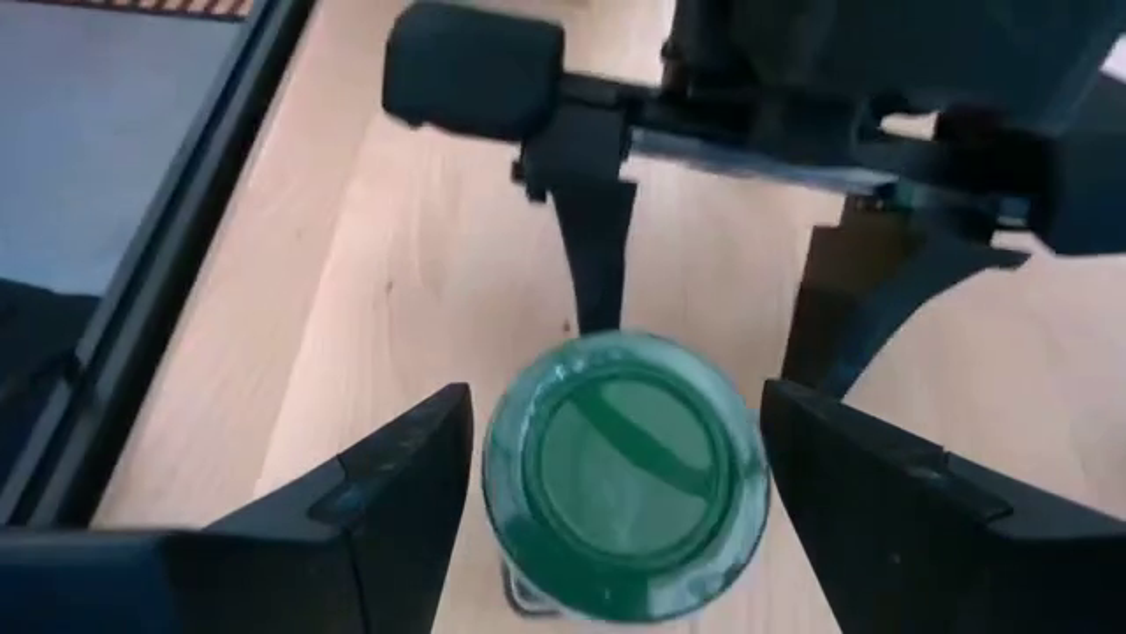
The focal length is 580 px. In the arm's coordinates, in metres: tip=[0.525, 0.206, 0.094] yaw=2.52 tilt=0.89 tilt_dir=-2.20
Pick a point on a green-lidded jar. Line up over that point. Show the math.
Green-lidded jar: pixel (627, 478)
Where the gripper would land: (589, 514)
Gap right in the image ≈ 0.000 m
Gap up in the image ≈ -0.014 m (measured parallel to the ground, though from here the point appears above the landing spot)
Image right, in the arm's axes = (cos(yaw), sin(yaw)) = (cos(2.52), sin(2.52)) = (-0.813, 0.582)
Image up, in the arm's axes = (-sin(yaw), cos(yaw)) = (-0.582, -0.813)
Move = gap right × image right + gap up × image up = 0.000 × (-0.813, 0.582) + (-0.014) × (-0.582, -0.813) = (0.008, 0.011) m
Goal = tip + move = (0.525, 0.206) + (0.008, 0.011) = (0.533, 0.217) m
Length of the move = √(0.008² + 0.011²) = 0.014 m
Lined up before the move (within 0.02 m)? 0.014 < 0.02, so yes
